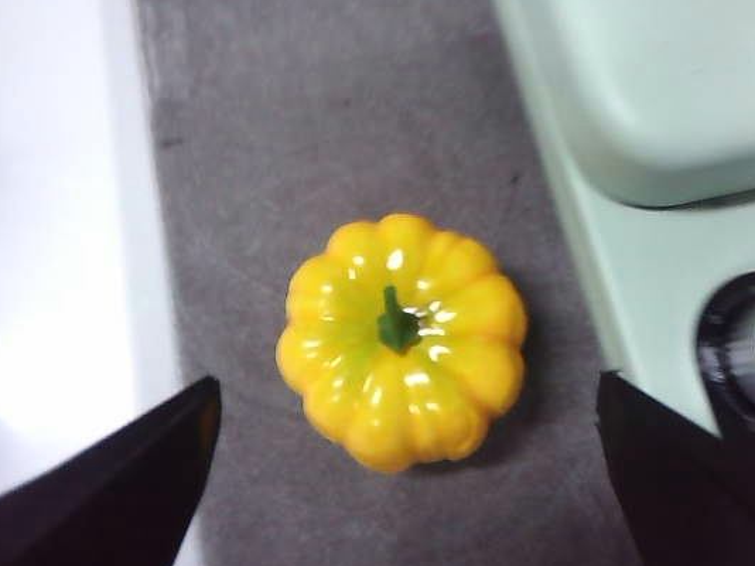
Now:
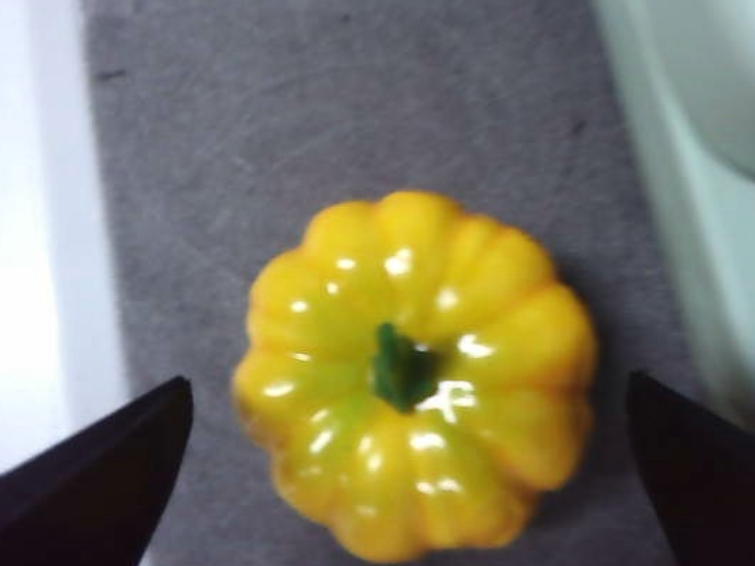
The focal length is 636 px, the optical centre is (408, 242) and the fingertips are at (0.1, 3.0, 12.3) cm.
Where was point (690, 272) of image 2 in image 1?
[589, 278]
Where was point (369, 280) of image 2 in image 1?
[374, 269]
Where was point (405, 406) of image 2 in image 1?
[400, 349]
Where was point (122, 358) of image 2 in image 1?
[178, 350]
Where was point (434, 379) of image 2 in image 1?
[418, 332]
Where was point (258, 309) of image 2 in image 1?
[297, 292]
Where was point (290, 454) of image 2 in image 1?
[319, 388]
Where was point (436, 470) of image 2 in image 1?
[421, 391]
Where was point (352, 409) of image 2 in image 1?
[363, 354]
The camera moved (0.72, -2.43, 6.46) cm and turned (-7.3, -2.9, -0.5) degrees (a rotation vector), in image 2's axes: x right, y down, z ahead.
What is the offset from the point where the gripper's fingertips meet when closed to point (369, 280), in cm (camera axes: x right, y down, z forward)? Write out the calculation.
Same point in image 1: (374, 269)
Lens distortion: small
Without the rotation = (374, 269) rotated by (7.3, 2.9, 0.5) degrees = (406, 188)
Shift in y = 188 - 280 = -92 px
Pixels from centre = 188 - 242 = -54 px
Depth = (focal length * move down - pixels from centre * move ahead) / shift = (636 * (-2.43) - (-54) * 6.46) / (-92) = (-1545.48 - (-348.84)) / (-92) = -1196.64 / (-92) = 13.0 cm
Right of the camera = (x - centre x) * depth / focal length = (369 - 408) * 13.0 / 636 = -0.8 cm
Down from the camera = (y - centre y) * depth / focal length = (280 - 242) * 13.0 / 636 = 0.8 cm
From the fingertips = (right, down, depth) - fingertips = (-0.8, 0.8, 13.0) - (0.1, 3.0, 12.3) = (-0.9, -2.2, 0.7) cm
If I closed now, would that point be between the fingertips? maybe
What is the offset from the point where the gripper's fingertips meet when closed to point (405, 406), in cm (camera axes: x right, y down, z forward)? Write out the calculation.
Same point in image 1: (400, 349)
Lens distortion: small
Without the rotation = (400, 349) rotated by (7.3, 2.9, 0.5) degrees = (432, 267)
Shift in y = 267 - 406 = -139 px
Pixels from centre = 267 - 242 = 25 px
Depth = (focal length * move down - pixels from centre * move ahead) / shift = (636 * (-2.43) - 25 * 6.46) / (-139) = (-1545.48 - 161.5) / (-139) = -1706.98 / (-139) = 12.3 cm
Right of the camera = (x - centre x) * depth / focal length = (405 - 408) * 12.3 / 636 = -0.1 cm
Down from the camera = (y - centre y) * depth / focal length = (406 - 242) * 12.3 / 636 = 3.2 cm
From the fingertips = (right, down, depth) - fingertips = (-0.1, 3.2, 12.3) - (0.1, 3.0, 12.3) = (-0.2, 0.2, 0.0) cm
If I closed now, would that point be between the fingertips? yes
